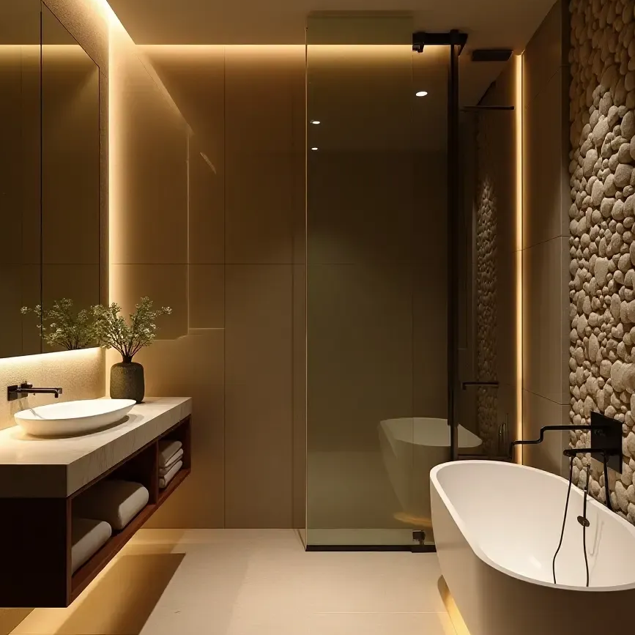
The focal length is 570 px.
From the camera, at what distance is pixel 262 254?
365cm

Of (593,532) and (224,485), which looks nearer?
(593,532)

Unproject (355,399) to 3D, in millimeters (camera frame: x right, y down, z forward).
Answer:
(221, 478, 3330)

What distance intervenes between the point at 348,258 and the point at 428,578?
5.90 ft

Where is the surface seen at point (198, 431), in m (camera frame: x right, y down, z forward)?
(-0.76, 0.73, 3.63)

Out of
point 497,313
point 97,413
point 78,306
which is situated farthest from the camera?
point 497,313

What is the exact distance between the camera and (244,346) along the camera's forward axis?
365 centimetres

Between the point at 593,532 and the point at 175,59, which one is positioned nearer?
the point at 593,532

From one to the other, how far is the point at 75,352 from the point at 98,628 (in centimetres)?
139

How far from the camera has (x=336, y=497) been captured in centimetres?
330

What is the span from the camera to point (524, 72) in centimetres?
361

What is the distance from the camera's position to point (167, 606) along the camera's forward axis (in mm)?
2653

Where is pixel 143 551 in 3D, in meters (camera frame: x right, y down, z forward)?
(-1.02, 1.37, 3.28)

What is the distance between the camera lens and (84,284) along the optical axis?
316cm

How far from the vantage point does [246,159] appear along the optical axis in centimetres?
366

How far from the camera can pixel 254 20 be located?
3.28 m

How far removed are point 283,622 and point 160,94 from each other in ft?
10.2

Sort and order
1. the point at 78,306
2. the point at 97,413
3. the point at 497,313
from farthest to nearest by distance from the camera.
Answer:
1. the point at 497,313
2. the point at 78,306
3. the point at 97,413

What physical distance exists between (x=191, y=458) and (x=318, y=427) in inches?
34.9

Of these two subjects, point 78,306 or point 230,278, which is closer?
point 78,306

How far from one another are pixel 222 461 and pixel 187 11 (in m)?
2.62

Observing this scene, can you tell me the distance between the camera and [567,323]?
9.74 feet

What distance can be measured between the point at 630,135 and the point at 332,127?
1.57 m
